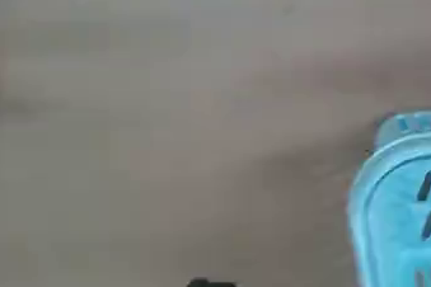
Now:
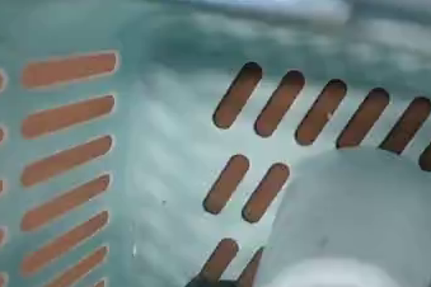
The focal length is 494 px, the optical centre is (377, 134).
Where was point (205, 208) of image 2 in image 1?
[419, 200]
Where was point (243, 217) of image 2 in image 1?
out of view
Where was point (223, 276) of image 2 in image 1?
out of view
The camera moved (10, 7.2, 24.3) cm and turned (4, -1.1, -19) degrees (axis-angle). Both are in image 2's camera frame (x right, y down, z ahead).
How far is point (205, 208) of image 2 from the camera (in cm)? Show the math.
Match in image 1: (419, 200)
Lens distortion: small
Without the rotation = (419, 200) rotated by (-4, 1.1, 19) degrees = (399, 247)
Shift in x = 399 - 205 = 194 px
Pixels from centre = 399 - 377 = 22 px
Depth = (focal length · move right - pixels from centre · move ahead) / shift = (494 · 10 - 22 · 24.3) / 194 = (4940 - 534.6) / 194 = 4405.4 / 194 = 22.7 cm
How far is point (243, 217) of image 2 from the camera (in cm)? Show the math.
Match in image 1: out of view, so can't triangulate
Depth by eye ≈ 22.5 cm
